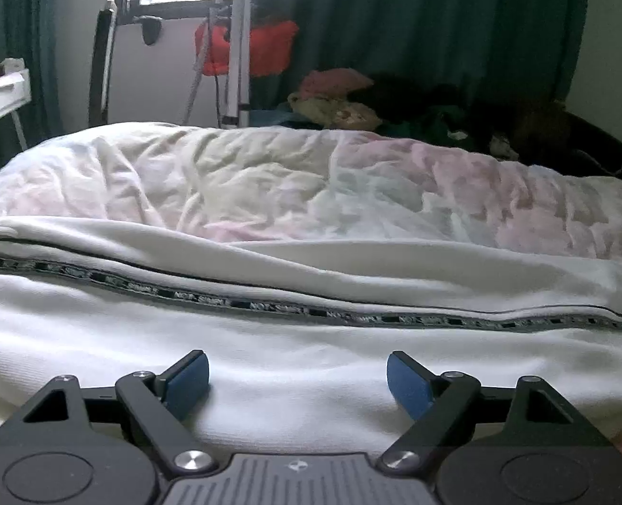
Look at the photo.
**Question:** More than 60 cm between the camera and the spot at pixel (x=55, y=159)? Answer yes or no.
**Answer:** no

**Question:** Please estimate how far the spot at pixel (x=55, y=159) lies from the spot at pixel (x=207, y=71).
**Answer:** 80.8 cm

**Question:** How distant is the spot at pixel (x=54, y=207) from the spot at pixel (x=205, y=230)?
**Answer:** 17.7 cm

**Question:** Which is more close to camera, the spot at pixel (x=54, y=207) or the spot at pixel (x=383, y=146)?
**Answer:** the spot at pixel (x=54, y=207)

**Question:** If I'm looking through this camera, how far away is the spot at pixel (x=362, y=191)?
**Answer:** 47.2 cm

